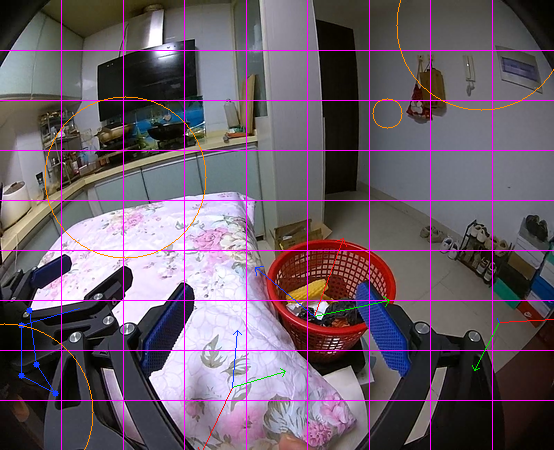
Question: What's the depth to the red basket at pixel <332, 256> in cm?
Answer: Around 40.8cm.

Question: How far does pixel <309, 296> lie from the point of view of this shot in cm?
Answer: Around 35.6cm.

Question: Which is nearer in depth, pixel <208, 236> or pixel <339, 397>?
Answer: Pixel <339, 397>.

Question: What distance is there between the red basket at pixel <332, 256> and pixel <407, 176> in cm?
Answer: Around 185.5cm.

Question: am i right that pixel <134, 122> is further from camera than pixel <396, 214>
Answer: No.

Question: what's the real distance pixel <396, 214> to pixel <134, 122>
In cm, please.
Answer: Around 251.8cm.

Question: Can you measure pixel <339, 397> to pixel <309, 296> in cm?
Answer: Around 19.4cm.

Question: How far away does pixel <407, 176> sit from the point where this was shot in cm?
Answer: Around 173.8cm.

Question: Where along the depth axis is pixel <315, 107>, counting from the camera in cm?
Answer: Around 101.3cm.

